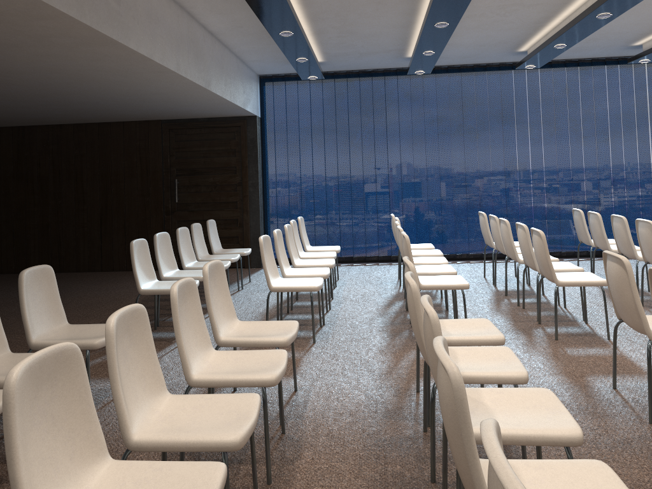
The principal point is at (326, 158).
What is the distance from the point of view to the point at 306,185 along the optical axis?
30.1 ft

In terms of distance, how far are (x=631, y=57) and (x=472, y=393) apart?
23.8 feet

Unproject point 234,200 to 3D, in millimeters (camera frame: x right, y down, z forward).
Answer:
(-1482, 680, 9049)

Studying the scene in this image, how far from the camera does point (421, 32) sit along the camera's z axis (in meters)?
6.04

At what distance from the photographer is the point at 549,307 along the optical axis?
5.72 meters

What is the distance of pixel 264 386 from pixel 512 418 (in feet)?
3.66

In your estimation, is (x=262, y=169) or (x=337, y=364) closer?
(x=337, y=364)

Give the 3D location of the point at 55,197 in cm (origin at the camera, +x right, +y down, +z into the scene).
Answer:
(-449, 64, 926)

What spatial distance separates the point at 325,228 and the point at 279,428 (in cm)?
600

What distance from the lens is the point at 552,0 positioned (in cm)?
578

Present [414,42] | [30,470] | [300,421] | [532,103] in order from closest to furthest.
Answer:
[30,470] < [300,421] < [414,42] < [532,103]

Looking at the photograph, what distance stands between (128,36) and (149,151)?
512cm

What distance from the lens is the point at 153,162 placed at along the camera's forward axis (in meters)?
9.14

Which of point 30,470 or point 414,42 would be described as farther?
point 414,42

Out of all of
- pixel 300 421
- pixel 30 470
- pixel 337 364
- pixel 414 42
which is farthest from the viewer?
pixel 414 42

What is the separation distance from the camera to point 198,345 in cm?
296

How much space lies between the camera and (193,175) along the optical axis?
9141 mm

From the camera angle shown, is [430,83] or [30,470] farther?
[430,83]

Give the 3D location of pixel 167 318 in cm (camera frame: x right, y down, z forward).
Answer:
(-165, 167, 581)

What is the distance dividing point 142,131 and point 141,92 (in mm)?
2912

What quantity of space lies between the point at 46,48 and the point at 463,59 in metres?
6.10

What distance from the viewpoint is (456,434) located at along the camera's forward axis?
4.90 feet

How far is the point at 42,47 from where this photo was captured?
4.21 metres
